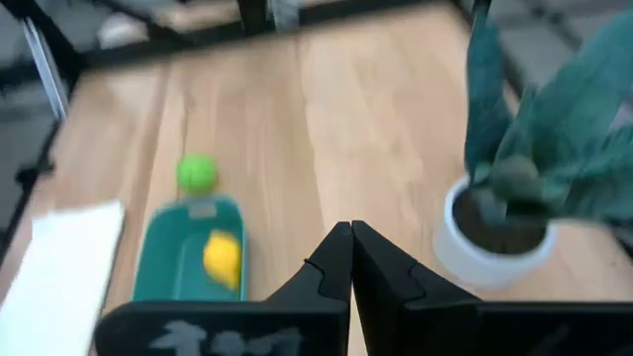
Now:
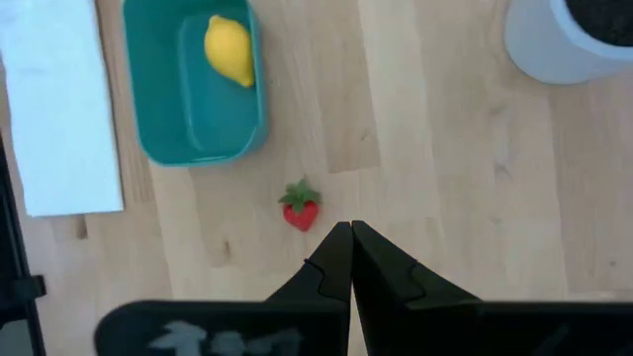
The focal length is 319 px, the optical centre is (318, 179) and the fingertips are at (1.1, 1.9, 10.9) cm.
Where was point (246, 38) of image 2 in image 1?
[238, 248]
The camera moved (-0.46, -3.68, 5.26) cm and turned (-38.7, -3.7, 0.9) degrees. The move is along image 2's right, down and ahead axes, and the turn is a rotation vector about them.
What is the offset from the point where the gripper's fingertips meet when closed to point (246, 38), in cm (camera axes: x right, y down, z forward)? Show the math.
In image 1: (238, 248)
Lens distortion: small, but the shift is too small to rely on once the turn is undone
Estimated depth ≈ 26.3 cm
Right of the camera ≈ -5.9 cm
Down from the camera ≈ -11.8 cm
From the fingertips = (right, down, depth) - fingertips = (-5.9, -11.8, 26.3) - (1.1, 1.9, 10.9) = (-7.0, -13.7, 15.4) cm
Is that point where the fingertips would close? no
